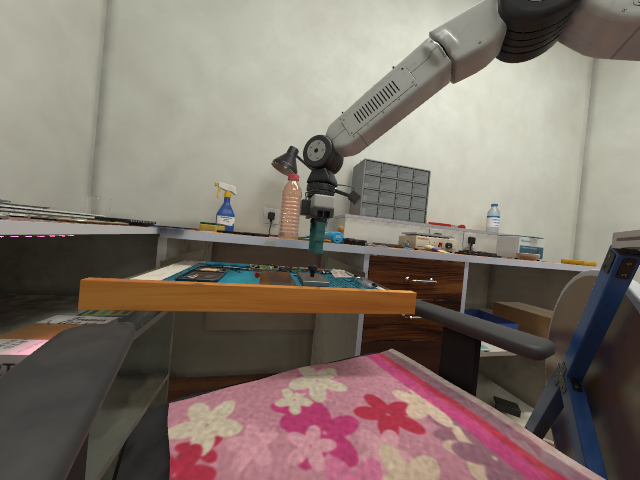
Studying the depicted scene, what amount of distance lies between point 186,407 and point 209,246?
2.777 ft

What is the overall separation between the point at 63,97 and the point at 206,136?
491 mm

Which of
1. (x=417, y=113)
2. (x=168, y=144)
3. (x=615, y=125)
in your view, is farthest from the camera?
(x=615, y=125)

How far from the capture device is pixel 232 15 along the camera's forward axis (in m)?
1.156

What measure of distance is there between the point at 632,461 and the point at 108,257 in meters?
1.294

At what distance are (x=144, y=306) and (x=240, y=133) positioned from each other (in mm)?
1061

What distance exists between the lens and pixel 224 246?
116.1 cm

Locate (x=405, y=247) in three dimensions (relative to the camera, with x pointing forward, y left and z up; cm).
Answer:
(101.9, -38.2, -3.4)

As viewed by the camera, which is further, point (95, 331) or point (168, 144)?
point (168, 144)

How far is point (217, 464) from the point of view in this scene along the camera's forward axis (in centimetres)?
26.5

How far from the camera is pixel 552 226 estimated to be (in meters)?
1.719

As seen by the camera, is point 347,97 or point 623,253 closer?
point 623,253

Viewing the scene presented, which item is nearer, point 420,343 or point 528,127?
point 420,343

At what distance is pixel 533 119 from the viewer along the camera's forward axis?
1643 mm

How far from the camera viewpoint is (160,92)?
43.00 inches

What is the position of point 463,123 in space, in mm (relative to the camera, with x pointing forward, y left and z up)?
(1503, -947, 768)

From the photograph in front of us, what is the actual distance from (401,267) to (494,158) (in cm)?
138.8

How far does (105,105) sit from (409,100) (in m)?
1.344

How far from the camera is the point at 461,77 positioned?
1.459 ft

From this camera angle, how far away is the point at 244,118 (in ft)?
3.885

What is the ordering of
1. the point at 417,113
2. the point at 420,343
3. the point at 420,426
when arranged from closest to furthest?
the point at 420,426, the point at 420,343, the point at 417,113

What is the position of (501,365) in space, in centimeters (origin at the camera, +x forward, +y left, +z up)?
(118.9, -94.7, -65.4)

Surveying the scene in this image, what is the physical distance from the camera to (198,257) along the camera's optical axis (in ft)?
2.984
